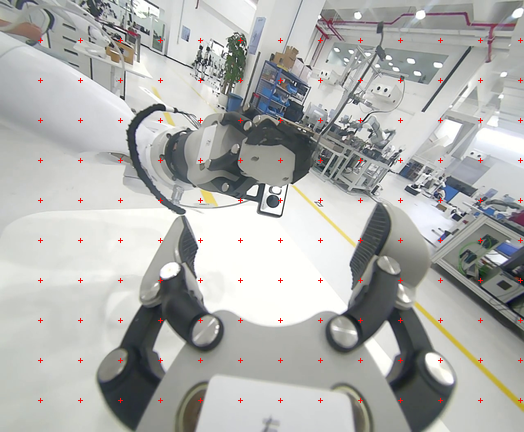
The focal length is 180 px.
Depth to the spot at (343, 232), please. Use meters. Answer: about 2.36 metres
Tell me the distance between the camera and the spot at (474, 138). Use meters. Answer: about 4.90 metres
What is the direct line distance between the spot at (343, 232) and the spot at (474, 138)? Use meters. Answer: about 5.52 metres
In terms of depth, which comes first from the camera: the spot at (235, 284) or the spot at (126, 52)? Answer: the spot at (235, 284)
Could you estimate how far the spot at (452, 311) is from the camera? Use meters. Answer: about 1.88 metres
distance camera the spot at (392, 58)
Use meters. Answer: about 5.54 metres
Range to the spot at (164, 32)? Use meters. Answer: about 5.67 metres
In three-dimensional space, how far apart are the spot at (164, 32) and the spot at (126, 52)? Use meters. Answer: about 5.63 metres
